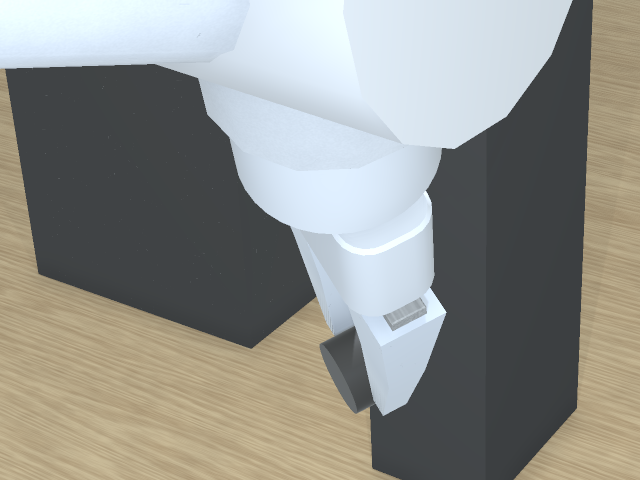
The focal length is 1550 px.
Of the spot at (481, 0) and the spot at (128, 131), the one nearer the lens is the spot at (481, 0).
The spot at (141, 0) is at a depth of 355 mm.
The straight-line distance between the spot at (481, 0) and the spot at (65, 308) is 2258 mm.
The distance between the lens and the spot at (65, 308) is 2596 mm.
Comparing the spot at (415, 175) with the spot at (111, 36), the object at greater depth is the spot at (415, 175).
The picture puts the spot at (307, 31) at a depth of 366 mm.
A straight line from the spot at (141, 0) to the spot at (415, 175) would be 161 mm long.
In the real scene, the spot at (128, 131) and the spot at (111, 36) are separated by 2053 mm, point to point.
